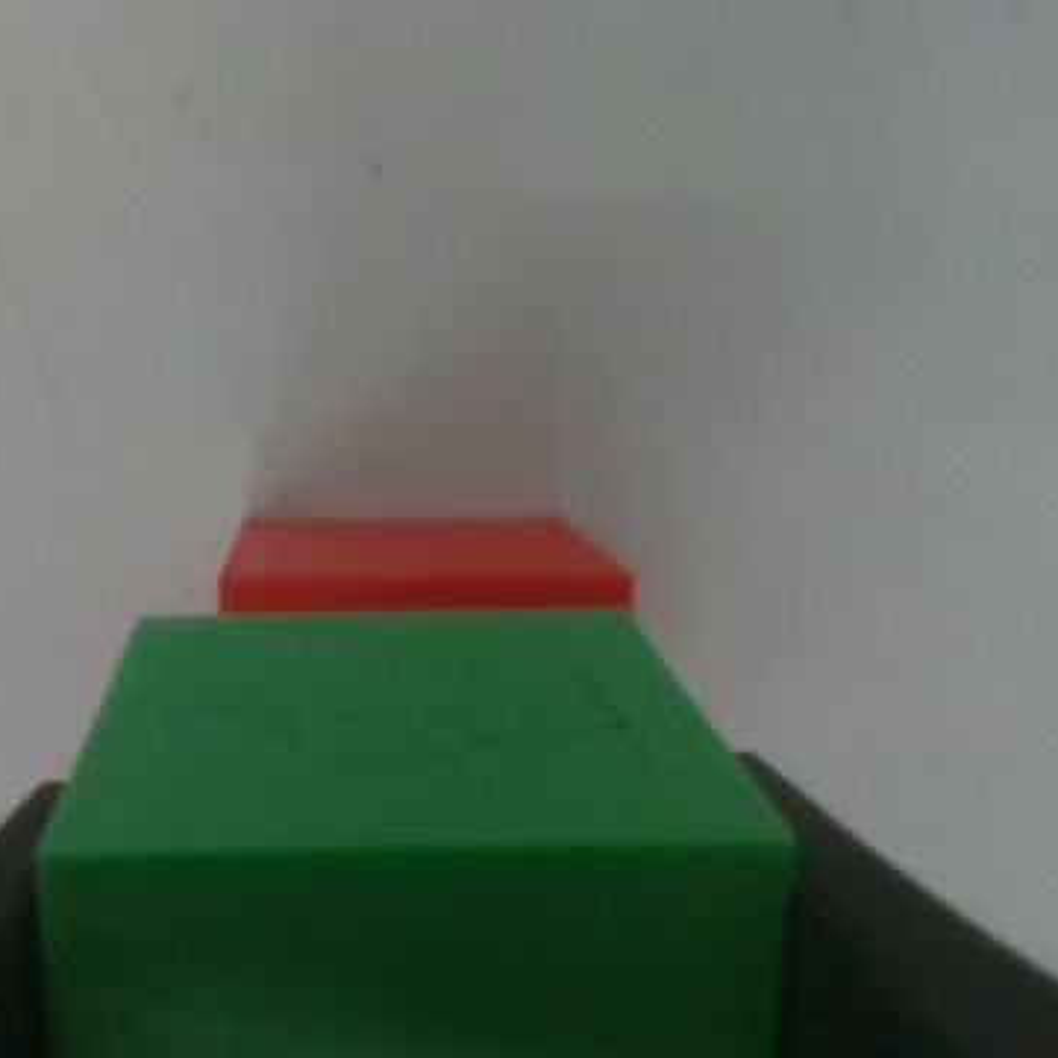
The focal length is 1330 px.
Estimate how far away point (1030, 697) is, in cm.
21.0
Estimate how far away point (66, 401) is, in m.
0.198
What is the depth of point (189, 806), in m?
0.099
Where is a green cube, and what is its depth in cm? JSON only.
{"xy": [418, 853], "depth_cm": 9.4}
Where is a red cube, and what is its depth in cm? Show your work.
Position in the image: (424, 565)
Opposite edges: (224, 565), (621, 565)
Span in the image = 621 - 224 = 397 px
True span ≈ 5.6 cm
Depth = focal length * true span / span in the image = 1330 * 5.6 / 397 = 18.8 cm
